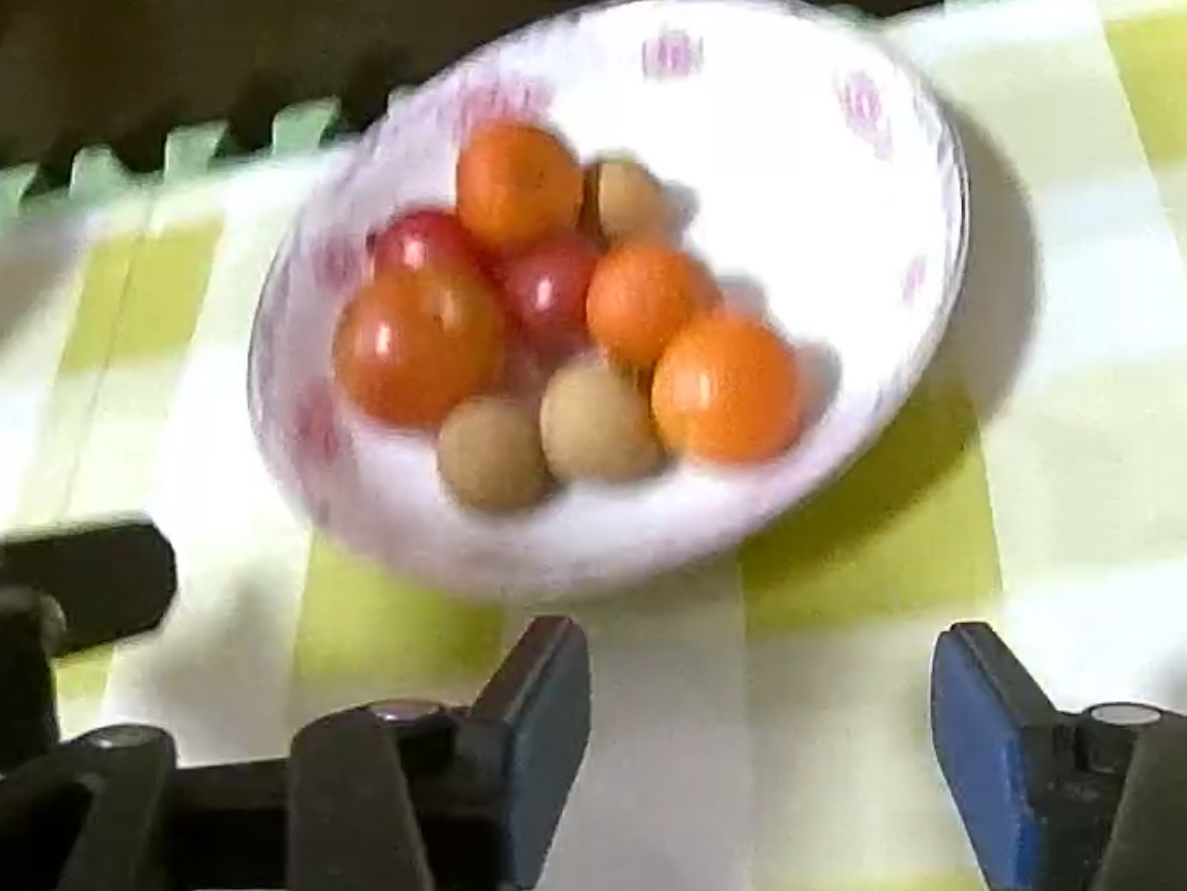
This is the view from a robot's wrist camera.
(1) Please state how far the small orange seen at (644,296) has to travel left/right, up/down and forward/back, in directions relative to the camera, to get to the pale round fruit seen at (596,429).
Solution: left 10 mm; down 30 mm; back 9 mm
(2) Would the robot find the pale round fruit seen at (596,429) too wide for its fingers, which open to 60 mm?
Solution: no
